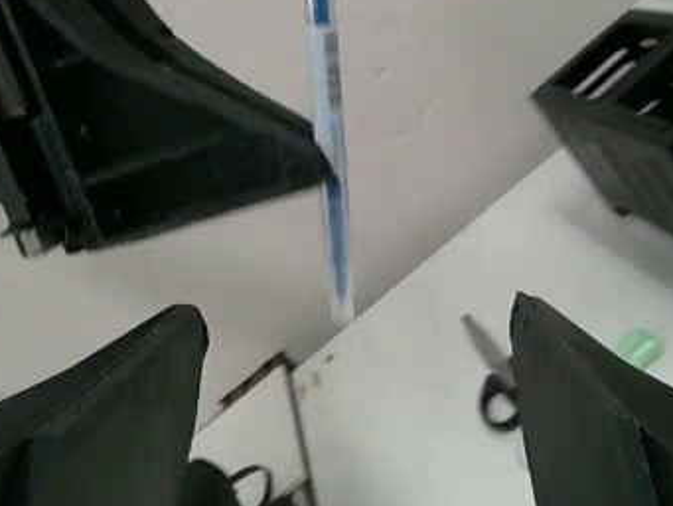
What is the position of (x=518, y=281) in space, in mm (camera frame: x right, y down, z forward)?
(157, 24, 667)

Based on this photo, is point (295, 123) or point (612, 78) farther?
point (612, 78)

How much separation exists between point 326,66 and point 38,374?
69.0 centimetres

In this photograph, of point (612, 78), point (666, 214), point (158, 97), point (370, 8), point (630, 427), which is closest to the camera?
point (630, 427)

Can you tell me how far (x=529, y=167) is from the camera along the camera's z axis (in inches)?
32.29

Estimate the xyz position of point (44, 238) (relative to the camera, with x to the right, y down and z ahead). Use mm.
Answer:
(-95, -5, 260)

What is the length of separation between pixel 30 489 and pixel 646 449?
0.062 m

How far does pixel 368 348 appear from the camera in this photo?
758mm

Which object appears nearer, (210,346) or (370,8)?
(370,8)

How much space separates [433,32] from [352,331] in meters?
0.311

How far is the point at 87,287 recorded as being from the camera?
0.808 meters

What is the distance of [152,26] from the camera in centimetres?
27.7

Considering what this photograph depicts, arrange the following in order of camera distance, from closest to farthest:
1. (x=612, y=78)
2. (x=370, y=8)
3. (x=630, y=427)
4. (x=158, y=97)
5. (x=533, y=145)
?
(x=630, y=427)
(x=158, y=97)
(x=612, y=78)
(x=370, y=8)
(x=533, y=145)

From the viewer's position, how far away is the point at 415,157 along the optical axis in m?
0.802

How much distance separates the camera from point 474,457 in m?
0.551

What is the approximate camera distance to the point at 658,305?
0.530 meters

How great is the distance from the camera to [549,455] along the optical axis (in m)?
0.115

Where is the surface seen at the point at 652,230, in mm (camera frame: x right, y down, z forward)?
(246, -18, 592)

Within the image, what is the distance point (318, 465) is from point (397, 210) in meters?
0.278

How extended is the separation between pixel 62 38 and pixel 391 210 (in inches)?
23.09

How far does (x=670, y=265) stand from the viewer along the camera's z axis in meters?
0.549

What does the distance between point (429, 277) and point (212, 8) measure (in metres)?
0.332

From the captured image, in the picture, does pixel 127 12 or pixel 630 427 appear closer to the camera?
pixel 630 427
